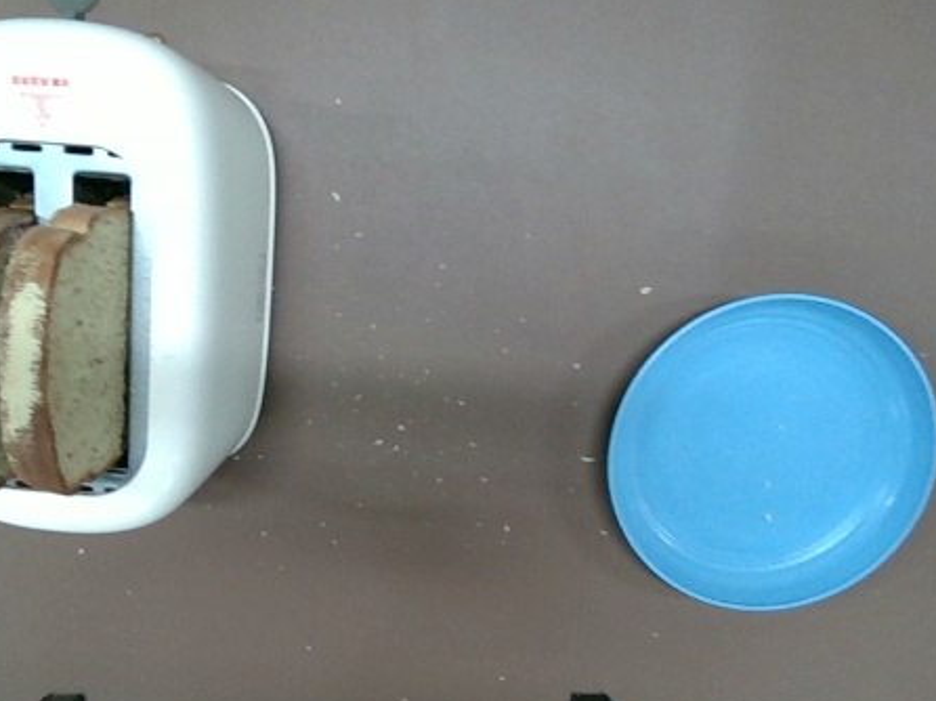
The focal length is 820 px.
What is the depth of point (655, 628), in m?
0.540
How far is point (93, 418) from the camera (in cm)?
32.4
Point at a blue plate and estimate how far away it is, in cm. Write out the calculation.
Pixel: (775, 445)
Opposite edges: (774, 294), (774, 607)
Span in the image = 607 − 294 = 313 px
Physical span ≈ 19.8 cm
Depth = focal length × physical span / span in the image = 820 × 19.8 / 313 = 51.9 cm
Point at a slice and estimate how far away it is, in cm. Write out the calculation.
Pixel: (66, 290)
Opposite edges: (59, 492), (66, 209)
Span in the image = √((66 − 59)² + (492 − 209)²) = 283 px
Physical span ≈ 10.6 cm
Depth = focal length × physical span / span in the image = 820 × 10.6 / 283 = 30.7 cm
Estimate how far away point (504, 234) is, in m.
0.492
